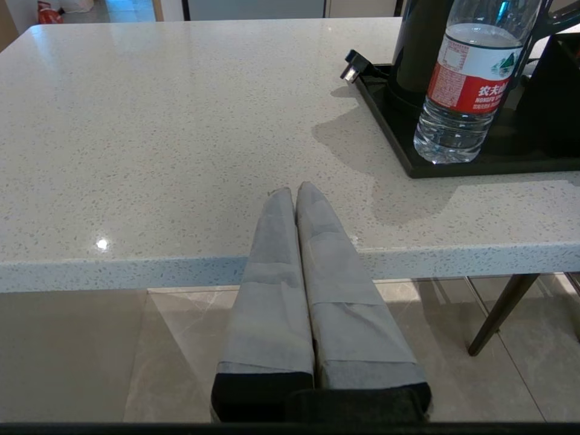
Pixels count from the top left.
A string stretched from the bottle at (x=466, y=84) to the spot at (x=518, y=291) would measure 889 mm.
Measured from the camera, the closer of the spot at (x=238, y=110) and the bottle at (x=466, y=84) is the bottle at (x=466, y=84).
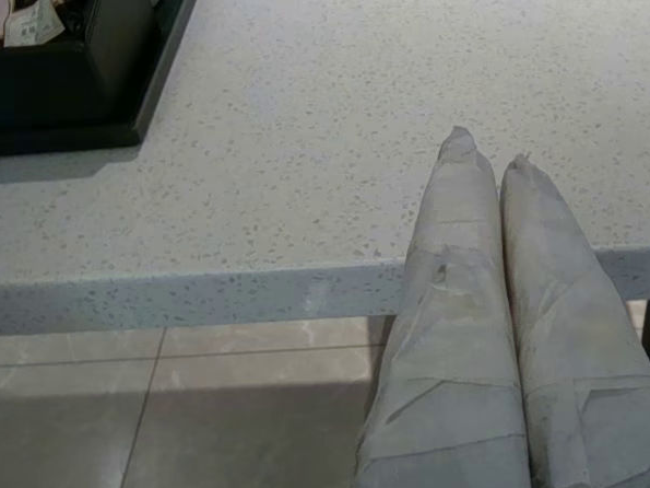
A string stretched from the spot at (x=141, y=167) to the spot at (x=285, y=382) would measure 974 mm.
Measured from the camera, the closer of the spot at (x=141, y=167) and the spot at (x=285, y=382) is the spot at (x=141, y=167).
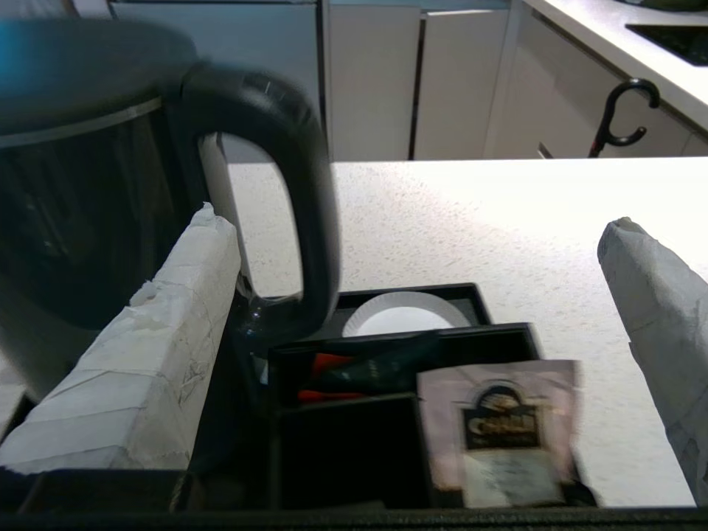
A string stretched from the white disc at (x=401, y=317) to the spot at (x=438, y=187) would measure 221 mm.
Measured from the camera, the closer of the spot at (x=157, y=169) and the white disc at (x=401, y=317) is the spot at (x=157, y=169).
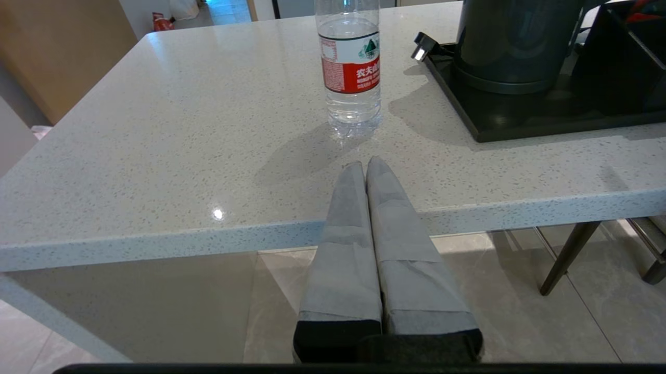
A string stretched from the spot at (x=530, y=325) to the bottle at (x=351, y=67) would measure 1116 mm.
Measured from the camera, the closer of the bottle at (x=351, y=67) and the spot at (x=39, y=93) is the bottle at (x=351, y=67).
